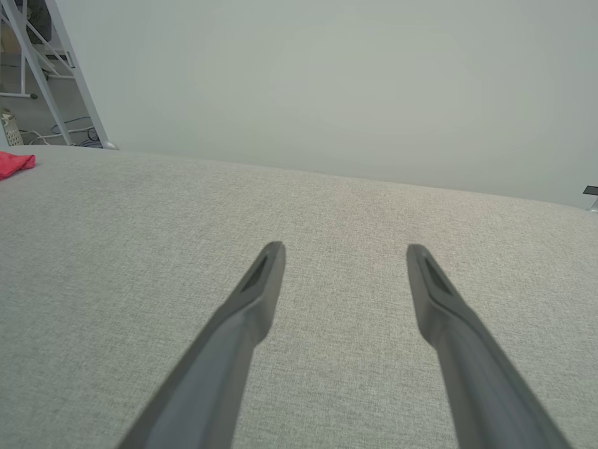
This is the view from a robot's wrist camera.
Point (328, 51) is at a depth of 55.7 centimetres.
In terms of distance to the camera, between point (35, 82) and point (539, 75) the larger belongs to point (35, 82).
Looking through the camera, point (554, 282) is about 27.5 centimetres away.
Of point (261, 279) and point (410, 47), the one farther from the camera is point (410, 47).
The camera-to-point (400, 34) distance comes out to 50.7 centimetres.
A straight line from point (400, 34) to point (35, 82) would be 251.5 centimetres long.
